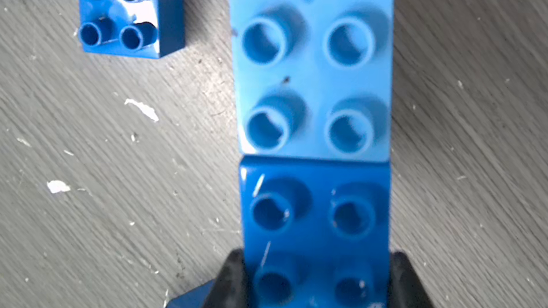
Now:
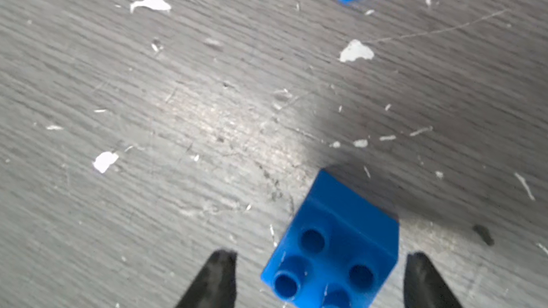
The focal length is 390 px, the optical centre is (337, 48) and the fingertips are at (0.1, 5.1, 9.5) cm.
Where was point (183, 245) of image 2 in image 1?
[97, 271]
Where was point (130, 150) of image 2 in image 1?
[81, 191]
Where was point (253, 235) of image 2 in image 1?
[153, 290]
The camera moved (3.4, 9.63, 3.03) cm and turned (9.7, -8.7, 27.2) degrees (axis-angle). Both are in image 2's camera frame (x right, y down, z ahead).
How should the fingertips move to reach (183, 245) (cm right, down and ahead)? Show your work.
Match in image 1: (97, 271)
Lens distortion: small
With the camera's turn undone = (97, 271) rotated by (-9.7, 8.7, -27.2) degrees = (293, 432)
Parallax in y = 432 - 245 = 187 px
Pixels from centre = 432 - 48 = 384 px
Depth = (focal length × move down - pixels from centre × move ahead) / parallax = (390 × 9.63 - 384 × 3.03) / 187 = (3755.7 - 1163.52) / 187 = 2592.18 / 187 = 13.9 cm
Right of the camera ≈ -5.5 cm
Down from the camera ≈ 6.6 cm
Offset = (right, down, depth) - fingertips = (-5.5, 6.6, 13.9) - (0.1, 5.1, 9.5) = (-5.6, 1.5, 4.4) cm
Between the fingers? no
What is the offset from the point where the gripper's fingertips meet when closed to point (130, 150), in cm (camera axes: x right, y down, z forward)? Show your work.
Match in image 1: (81, 191)
Lens distortion: small
With the camera's turn undone = (81, 191) rotated by (-9.7, 8.7, -27.2) degrees = (244, 350)
Parallax in y = 350 - 150 = 200 px
Pixels from centre = 350 - 48 = 302 px
Depth = (focal length × move down - pixels from centre × move ahead) / parallax = (390 × 9.63 - 302 × 3.03) / 200 = (3755.7 - 915.06) / 200 = 2840.64 / 200 = 14.2 cm
Right of the camera ≈ -7.5 cm
Down from the camera ≈ 3.5 cm
Offset = (right, down, depth) - fingertips = (-7.5, 3.5, 14.2) - (0.1, 5.1, 9.5) = (-7.6, -1.6, 4.7) cm
Between the fingers? no
